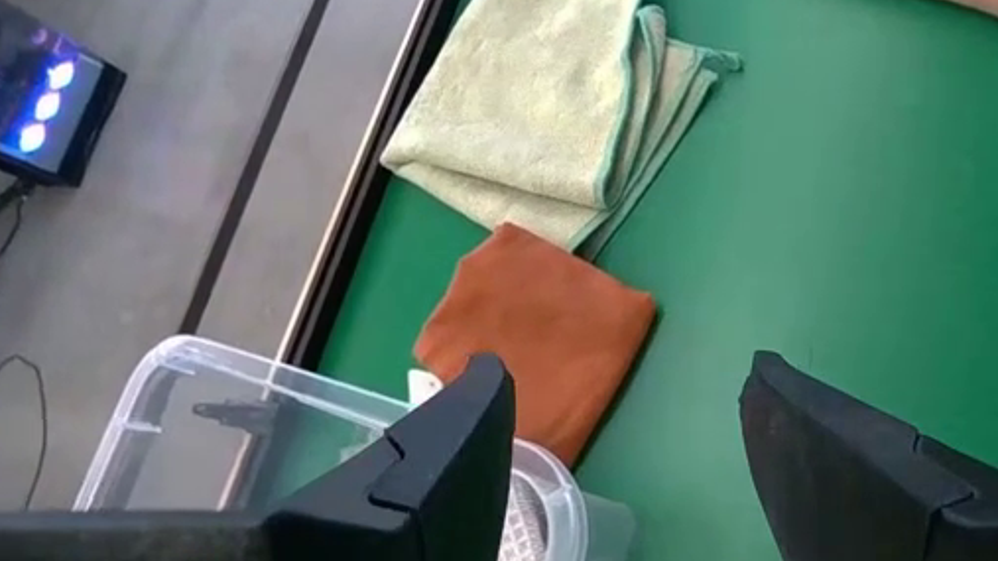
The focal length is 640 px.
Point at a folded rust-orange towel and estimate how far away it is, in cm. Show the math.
Position in the image: (536, 333)
Endpoints: (447, 290), (622, 388)
Apparent span = sqrt((622 - 447)^2 + (388 - 290)^2) = 201 px
Real span: about 12.2 cm
Distance = focal length * real span / apparent span = 640 * 12.2 / 201 = 38.8 cm
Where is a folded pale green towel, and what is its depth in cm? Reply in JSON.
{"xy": [530, 101], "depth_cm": 46.5}
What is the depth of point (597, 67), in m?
0.454
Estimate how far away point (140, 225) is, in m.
2.153
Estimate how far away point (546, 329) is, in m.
0.384
